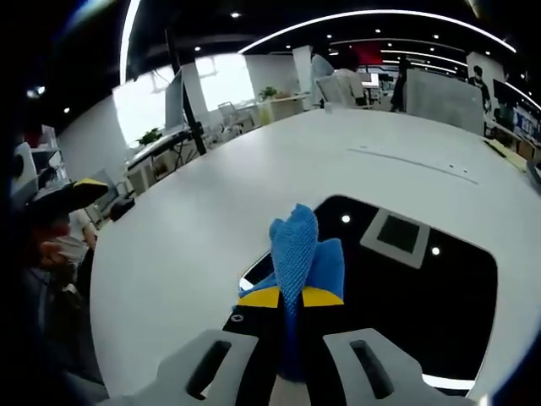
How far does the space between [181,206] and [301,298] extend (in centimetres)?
28.7

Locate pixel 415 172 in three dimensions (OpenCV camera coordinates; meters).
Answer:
(0.222, -0.057, 0.230)

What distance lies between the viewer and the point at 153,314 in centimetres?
12.6

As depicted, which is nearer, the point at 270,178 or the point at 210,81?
the point at 270,178

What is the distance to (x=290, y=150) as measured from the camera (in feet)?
1.284

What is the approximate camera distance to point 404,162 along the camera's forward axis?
10.22 inches

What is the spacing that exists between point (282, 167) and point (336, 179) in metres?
0.112

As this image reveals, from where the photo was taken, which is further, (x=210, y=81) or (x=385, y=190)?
(x=210, y=81)

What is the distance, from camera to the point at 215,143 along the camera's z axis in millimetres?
3898

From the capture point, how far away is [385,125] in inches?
18.52

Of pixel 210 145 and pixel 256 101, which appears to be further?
pixel 256 101

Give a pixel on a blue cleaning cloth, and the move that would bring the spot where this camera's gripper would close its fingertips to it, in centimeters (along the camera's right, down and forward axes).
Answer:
(297, 254), offset (0.0, -2.5, -1.7)

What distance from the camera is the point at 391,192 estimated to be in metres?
0.205

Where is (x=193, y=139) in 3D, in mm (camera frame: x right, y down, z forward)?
(-397, -309, 697)

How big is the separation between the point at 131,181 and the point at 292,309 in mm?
2410

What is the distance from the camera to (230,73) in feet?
12.256

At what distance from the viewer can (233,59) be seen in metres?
3.621

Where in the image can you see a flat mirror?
(407,279)

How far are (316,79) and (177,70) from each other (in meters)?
1.535
